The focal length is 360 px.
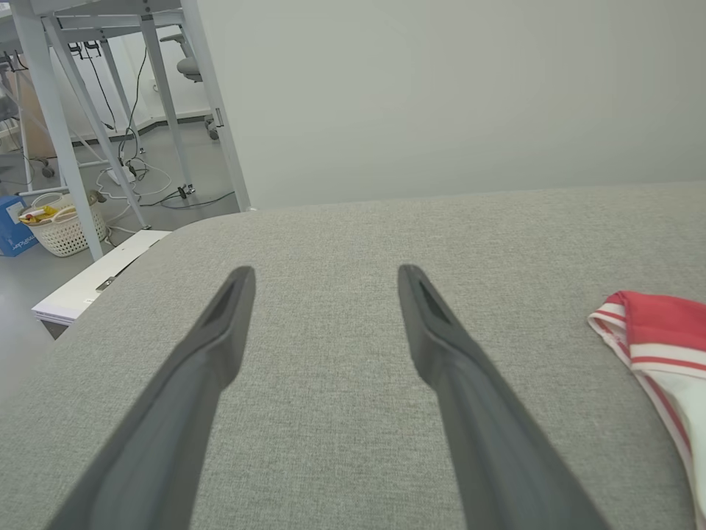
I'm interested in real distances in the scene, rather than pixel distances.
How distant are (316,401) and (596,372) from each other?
6.68 inches

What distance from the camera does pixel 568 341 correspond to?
0.25 metres

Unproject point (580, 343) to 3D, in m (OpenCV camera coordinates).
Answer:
(0.146, 0.050, 0.247)

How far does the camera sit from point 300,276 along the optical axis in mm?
335

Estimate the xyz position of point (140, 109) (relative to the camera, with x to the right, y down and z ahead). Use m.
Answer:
(-1.644, -1.213, 2.576)

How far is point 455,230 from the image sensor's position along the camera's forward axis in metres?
0.37

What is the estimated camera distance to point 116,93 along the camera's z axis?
2.24 m

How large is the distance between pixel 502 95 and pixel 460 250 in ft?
1.28

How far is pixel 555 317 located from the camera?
0.873 feet

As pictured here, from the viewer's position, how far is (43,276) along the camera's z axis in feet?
3.86

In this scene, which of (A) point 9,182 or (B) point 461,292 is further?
(A) point 9,182

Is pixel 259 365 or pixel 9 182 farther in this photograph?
pixel 9 182

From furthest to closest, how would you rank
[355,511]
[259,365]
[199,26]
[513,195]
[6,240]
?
[6,240] → [199,26] → [513,195] → [259,365] → [355,511]

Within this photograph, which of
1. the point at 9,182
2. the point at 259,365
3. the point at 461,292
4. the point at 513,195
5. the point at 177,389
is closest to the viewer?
the point at 177,389

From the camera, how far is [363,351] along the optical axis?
0.26 meters

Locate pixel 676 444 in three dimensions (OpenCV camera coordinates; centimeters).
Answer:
(16.3, 9.1, 19.4)

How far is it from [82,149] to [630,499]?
124.26 inches

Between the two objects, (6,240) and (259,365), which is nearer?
(259,365)

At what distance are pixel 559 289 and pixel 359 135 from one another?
1.543ft

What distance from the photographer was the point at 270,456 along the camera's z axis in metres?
0.21

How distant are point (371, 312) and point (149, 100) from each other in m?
3.10

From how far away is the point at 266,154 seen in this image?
700 millimetres

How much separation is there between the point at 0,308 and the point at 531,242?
1519 mm
